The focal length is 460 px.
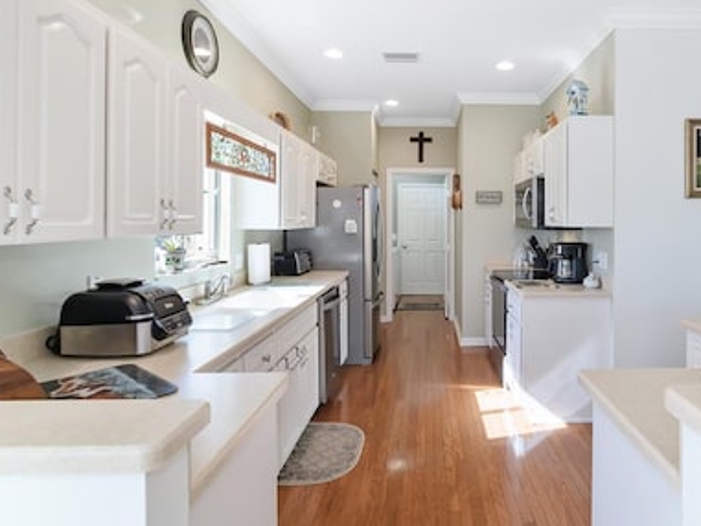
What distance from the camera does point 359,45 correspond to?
345cm

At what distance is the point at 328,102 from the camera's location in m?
5.27

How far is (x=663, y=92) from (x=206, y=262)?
125 inches

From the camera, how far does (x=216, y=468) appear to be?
109 centimetres

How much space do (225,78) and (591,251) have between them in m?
2.90

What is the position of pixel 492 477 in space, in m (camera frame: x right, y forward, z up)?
(0.78, 2.43, -1.14)

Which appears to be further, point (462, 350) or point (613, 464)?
point (462, 350)

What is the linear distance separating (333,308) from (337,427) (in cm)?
95

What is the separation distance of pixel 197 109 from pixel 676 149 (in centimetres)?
282

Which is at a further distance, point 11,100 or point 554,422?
point 554,422

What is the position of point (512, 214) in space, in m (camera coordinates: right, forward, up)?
(1.82, 4.77, 0.54)

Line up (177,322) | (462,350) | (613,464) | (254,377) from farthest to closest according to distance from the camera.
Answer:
(462,350) → (177,322) → (254,377) → (613,464)

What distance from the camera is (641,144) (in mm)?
2636

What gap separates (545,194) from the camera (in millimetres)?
3352

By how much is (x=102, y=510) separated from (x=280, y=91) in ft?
13.0

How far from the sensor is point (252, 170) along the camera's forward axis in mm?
2912

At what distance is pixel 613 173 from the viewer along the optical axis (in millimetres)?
2712

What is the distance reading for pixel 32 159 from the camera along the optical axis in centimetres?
134

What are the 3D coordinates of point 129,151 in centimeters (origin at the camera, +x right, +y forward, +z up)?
(-72, 173, 39)

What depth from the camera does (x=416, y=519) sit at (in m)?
2.19

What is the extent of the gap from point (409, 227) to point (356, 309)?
3677 millimetres

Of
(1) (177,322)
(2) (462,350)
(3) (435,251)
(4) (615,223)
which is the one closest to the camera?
(1) (177,322)

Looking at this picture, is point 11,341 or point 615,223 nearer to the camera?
point 11,341
